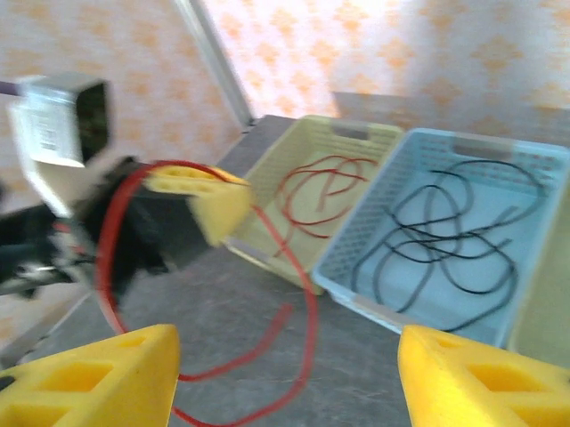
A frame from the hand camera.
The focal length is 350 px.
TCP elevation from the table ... 0.351 m
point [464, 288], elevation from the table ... 0.000 m
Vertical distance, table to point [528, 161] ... 0.060 m
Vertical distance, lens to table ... 0.439 m
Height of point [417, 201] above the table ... 0.000 m
